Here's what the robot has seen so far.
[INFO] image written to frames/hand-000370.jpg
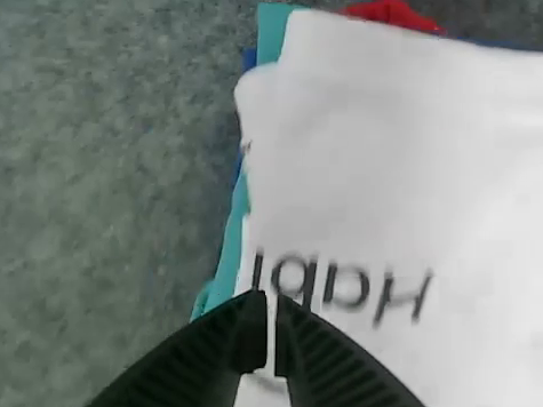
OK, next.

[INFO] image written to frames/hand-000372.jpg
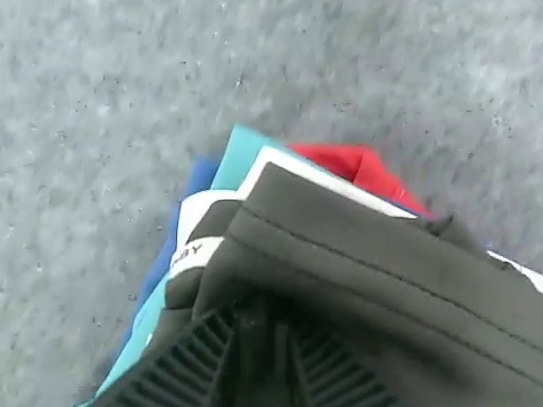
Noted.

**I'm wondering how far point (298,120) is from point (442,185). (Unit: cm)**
6.5 cm.

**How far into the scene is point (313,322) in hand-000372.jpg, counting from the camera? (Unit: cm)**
11.5 cm.

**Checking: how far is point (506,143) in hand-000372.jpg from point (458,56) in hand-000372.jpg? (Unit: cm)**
4.2 cm.

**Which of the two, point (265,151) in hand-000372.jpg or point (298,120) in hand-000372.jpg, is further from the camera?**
Point (298,120) in hand-000372.jpg.

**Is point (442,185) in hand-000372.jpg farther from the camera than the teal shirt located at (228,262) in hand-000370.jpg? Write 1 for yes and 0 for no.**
1

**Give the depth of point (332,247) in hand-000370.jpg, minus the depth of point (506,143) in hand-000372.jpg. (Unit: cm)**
-5.8 cm.

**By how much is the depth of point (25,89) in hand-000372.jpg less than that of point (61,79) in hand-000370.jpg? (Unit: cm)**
3.7 cm.

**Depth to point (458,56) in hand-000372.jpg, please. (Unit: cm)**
21.4 cm.

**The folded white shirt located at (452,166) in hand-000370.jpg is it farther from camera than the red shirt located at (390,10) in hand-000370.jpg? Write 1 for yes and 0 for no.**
0

